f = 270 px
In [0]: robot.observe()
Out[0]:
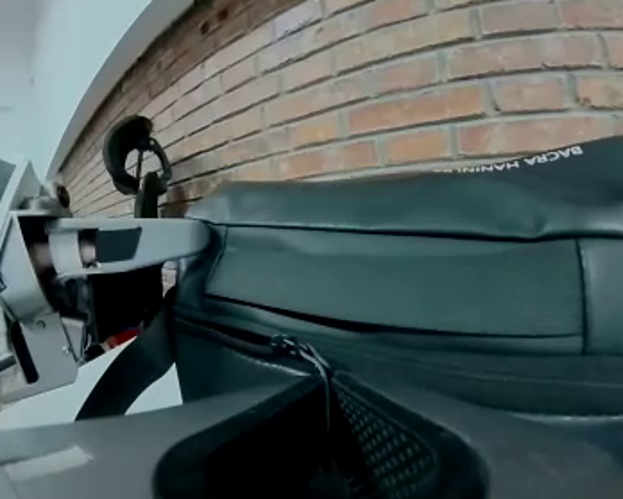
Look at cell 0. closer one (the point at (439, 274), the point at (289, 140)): point at (439, 274)
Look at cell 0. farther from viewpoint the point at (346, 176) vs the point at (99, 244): point at (346, 176)
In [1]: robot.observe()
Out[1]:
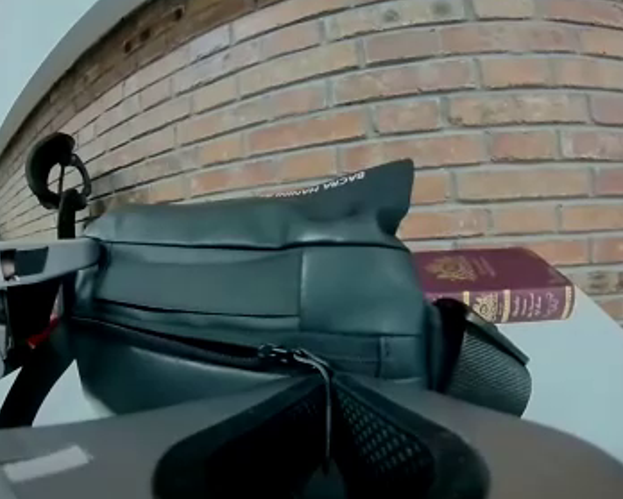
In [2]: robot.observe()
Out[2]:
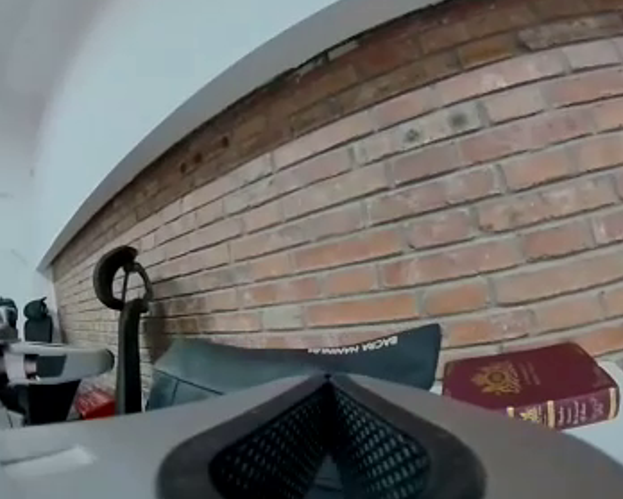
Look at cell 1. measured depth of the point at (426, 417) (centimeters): 7.0
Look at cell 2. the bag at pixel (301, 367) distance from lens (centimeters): 20.5
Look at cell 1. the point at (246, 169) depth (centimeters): 50.9
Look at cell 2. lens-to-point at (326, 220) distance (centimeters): 52.4
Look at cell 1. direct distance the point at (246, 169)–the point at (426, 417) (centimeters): 51.3
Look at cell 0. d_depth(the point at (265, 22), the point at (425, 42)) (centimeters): 13.2
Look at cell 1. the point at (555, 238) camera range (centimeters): 34.2
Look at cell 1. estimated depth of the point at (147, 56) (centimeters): 52.2
